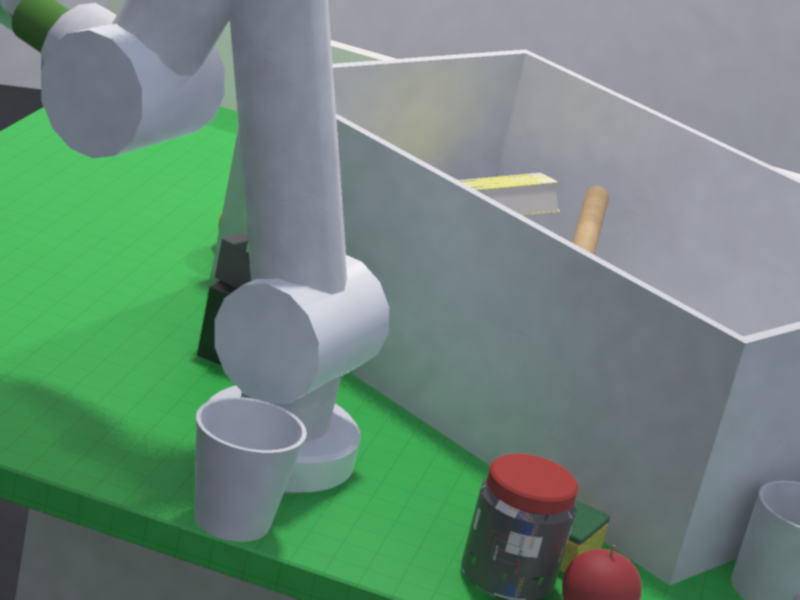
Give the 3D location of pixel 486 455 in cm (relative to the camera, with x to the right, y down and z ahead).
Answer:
(7.5, 13.6, 166.5)

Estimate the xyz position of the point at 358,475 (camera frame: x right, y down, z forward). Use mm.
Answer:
(-35, 147, 1597)

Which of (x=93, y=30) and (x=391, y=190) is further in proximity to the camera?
(x=391, y=190)

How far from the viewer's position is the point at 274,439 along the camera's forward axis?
58.76 inches

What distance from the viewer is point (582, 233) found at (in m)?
1.908

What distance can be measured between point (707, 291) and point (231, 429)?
2.141 feet

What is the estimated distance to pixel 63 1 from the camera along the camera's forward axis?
15.889 ft

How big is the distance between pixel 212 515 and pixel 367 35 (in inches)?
146.40

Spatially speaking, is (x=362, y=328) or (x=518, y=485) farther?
(x=362, y=328)

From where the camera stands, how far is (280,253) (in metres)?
1.500

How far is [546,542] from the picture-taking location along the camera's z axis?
144.2 cm

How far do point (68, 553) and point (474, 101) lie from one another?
3.303 ft

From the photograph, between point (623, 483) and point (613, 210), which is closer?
point (623, 483)

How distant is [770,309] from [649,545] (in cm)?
43.6

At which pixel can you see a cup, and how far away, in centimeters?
(240, 474), 142.7 centimeters

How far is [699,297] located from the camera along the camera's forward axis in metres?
1.964

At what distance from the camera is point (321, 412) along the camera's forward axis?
5.101ft

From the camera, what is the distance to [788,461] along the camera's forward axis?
1594 millimetres
